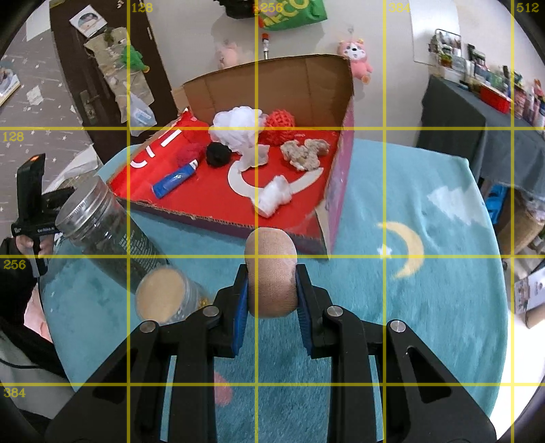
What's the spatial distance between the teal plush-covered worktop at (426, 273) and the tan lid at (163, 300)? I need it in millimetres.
205
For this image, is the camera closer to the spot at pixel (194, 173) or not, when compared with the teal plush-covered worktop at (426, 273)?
no
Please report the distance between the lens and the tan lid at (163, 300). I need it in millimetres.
98
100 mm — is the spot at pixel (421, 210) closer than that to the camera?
no
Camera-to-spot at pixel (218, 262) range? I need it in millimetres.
205
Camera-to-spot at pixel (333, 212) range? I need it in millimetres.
164
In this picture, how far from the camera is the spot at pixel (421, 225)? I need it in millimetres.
183
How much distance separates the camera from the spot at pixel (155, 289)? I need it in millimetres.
104
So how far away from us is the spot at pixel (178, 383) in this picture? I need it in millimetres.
41
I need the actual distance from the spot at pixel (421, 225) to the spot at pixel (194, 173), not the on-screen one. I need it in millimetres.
331
